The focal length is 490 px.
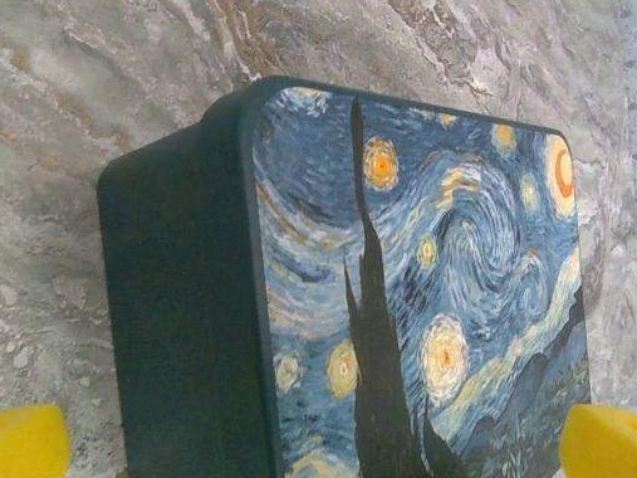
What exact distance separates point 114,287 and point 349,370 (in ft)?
0.24

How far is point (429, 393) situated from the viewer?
0.12 meters

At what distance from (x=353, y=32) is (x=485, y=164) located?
0.374ft

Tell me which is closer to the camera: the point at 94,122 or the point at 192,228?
the point at 192,228

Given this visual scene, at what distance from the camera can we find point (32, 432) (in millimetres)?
81

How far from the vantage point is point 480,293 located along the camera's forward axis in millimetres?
147

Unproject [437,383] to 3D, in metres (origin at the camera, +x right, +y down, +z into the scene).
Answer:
(0.031, 0.037, 0.128)

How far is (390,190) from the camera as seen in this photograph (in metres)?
0.12

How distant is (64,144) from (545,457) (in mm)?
189

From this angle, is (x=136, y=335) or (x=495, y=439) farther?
(x=495, y=439)

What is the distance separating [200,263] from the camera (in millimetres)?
102

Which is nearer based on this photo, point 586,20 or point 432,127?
point 432,127

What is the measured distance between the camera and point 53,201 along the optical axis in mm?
134

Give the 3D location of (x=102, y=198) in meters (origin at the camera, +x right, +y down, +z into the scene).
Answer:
(-0.061, -0.012, 0.138)

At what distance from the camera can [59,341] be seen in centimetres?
13.3

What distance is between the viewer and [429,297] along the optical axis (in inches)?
5.02

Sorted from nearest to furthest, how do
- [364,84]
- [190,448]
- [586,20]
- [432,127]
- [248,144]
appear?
[248,144] < [190,448] < [432,127] < [364,84] < [586,20]

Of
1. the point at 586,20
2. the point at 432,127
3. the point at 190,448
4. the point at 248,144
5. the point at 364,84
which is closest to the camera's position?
the point at 248,144

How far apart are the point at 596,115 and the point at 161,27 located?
0.46 meters

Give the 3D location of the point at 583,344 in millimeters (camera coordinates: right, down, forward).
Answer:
(111, 44, 208)

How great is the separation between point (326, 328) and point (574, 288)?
14.6cm

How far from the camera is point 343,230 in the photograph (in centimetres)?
10.6

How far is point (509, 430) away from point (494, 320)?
3.6 cm
